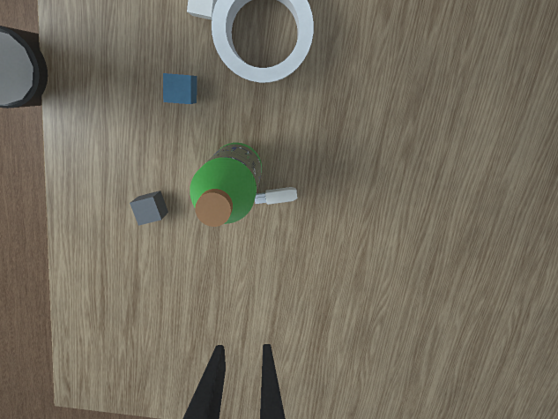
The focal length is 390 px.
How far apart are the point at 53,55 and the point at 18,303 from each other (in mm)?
1564

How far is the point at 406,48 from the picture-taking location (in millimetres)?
447

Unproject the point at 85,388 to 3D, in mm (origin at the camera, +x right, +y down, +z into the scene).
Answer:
(-299, 278, 601)

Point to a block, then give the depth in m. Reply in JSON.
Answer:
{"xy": [149, 207], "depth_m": 0.477}

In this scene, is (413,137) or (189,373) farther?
(189,373)

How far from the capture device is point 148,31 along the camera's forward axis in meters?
0.445

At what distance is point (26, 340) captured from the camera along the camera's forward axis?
66.75 inches

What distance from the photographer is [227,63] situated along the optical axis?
0.409 metres

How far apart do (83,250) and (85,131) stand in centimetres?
16.1

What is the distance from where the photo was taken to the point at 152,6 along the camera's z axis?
0.437 metres

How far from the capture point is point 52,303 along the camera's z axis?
555mm

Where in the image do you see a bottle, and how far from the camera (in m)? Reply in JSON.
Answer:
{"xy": [226, 184], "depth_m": 0.345}

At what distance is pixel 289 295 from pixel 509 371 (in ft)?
1.165

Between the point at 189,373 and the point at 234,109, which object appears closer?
the point at 234,109

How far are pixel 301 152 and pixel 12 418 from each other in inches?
84.32

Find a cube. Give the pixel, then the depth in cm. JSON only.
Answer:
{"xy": [179, 88], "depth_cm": 43.3}

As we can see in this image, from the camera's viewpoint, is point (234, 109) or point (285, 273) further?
point (285, 273)

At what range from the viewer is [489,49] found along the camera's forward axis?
1.464 ft

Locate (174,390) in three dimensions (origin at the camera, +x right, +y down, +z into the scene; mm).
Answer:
(-161, 280, 600)

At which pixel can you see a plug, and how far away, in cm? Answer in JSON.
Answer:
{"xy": [277, 196], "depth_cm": 48.8}

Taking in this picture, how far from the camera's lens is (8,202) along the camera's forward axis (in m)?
1.503
